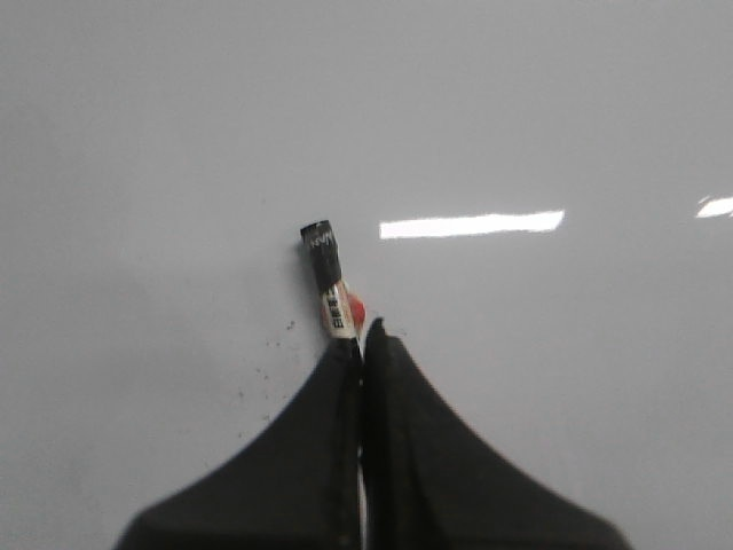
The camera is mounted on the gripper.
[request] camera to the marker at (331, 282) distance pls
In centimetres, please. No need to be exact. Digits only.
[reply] 36
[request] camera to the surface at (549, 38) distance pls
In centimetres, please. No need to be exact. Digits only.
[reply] 40
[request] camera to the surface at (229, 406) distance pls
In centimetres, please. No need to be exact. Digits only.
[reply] 39
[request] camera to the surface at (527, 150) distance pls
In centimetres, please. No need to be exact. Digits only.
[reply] 40
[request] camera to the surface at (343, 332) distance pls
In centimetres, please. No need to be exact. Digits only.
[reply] 37
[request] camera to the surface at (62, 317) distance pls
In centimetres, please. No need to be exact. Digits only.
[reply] 38
